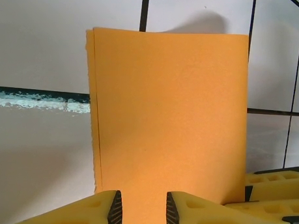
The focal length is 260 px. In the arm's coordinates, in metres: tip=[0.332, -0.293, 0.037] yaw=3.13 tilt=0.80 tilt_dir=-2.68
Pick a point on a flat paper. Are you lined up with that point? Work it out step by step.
Flat paper: at (168, 114)
Spot straight below the gripper: (102, 180)
Offset right in the picture ≈ 0.036 m
Offset up in the picture ≈ 0.026 m
Picture right, in the arm's axes = (cos(yaw), sin(yaw)) = (cos(3.13), sin(3.13)) = (-1.000, 0.012)
Picture up, in the arm's axes = (-sin(yaw), cos(yaw)) = (-0.012, -1.000)
Move = offset right × picture right + offset up × picture up = 0.036 × (-1.000, 0.012) + 0.026 × (-0.012, -1.000) = (-0.036, -0.026) m
Target = tip + move = (0.332, -0.293) + (-0.036, -0.026) = (0.296, -0.319) m
Length of the move = √((-0.036)² + (-0.026)²) = 0.044 m
Lined up (within 0.02 m)? 0.044 ≥ 0.02, so no
